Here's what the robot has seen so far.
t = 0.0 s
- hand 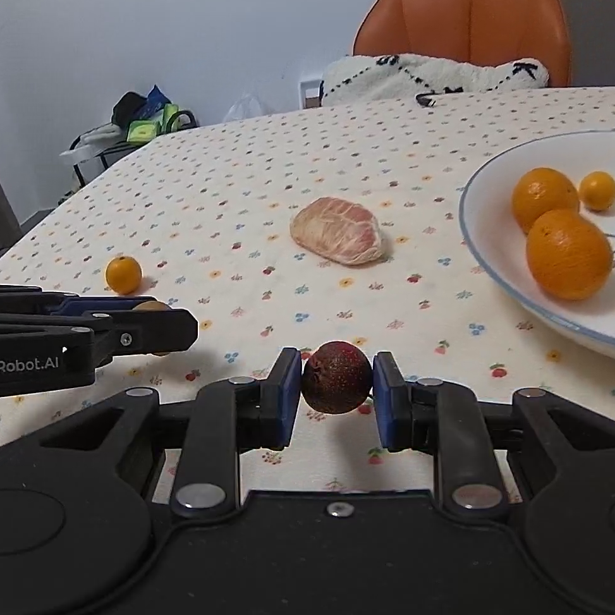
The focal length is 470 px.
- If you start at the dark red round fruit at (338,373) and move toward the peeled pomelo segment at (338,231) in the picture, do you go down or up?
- up
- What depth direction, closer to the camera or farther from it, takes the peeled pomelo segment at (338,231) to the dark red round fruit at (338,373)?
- closer
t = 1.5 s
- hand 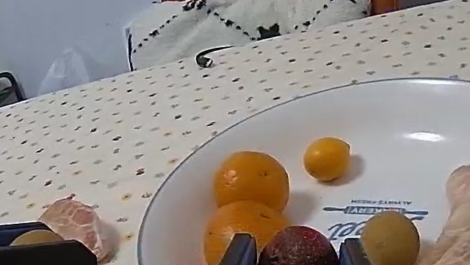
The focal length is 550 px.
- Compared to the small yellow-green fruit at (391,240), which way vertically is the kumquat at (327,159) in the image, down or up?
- up
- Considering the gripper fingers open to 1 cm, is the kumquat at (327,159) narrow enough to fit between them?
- no
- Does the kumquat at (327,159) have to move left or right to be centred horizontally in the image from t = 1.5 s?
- left
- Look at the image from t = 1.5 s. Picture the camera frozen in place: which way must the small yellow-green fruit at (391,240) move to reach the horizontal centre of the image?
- left
